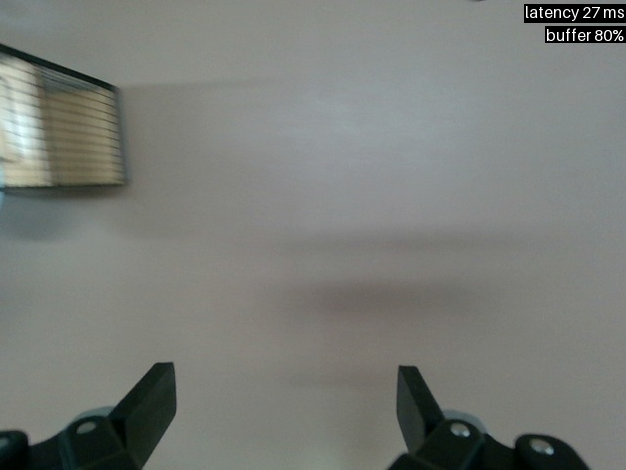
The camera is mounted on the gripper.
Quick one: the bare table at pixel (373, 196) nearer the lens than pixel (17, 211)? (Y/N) Y
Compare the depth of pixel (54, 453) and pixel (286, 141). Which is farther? pixel (286, 141)
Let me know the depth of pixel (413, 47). 528 mm
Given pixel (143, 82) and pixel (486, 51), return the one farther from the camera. pixel (143, 82)
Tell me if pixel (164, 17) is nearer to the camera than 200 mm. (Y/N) N
